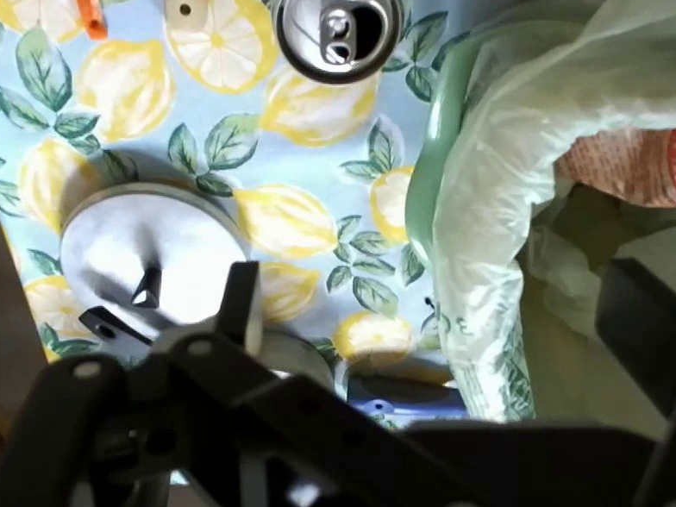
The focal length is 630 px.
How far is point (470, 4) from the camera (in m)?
0.411
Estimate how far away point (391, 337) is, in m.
0.589
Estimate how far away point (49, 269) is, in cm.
54.8
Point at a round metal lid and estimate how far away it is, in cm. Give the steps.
Position in the image: (335, 7)
Edges: (277, 21), (398, 21)
Size in pixels = 398 - 277 = 121 px
Real size ≈ 5.2 cm
Distance = focal length × real size / size in pixels = 630 × 5.2 / 121 = 27.1 cm
